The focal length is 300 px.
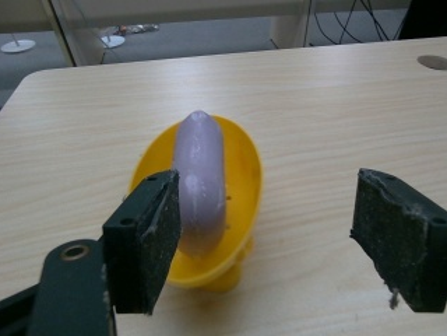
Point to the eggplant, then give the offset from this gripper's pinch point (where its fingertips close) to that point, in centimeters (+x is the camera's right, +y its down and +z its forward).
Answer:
(200,174), offset (-2.8, -0.4, 4.1)

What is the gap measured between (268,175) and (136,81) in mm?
230

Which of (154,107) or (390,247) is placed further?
(154,107)

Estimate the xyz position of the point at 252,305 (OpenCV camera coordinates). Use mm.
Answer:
(17, 82, 179)

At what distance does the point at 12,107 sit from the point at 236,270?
321 millimetres

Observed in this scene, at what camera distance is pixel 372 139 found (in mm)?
298

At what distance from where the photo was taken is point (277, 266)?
7.75 inches

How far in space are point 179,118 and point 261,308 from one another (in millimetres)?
215

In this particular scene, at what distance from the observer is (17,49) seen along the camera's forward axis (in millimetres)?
2130

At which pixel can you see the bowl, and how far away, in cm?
(245, 174), 20.7 cm

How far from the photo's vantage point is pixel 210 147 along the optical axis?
17.3 centimetres

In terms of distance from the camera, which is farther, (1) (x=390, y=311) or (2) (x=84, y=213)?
(2) (x=84, y=213)

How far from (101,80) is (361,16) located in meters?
1.77

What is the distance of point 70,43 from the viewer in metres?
1.60

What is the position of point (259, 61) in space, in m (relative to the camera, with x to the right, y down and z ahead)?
(0.053, -0.156, 0.440)

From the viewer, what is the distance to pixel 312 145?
29.2cm

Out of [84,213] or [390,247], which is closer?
[390,247]

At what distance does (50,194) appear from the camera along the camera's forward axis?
0.25m

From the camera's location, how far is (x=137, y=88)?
1.238 ft
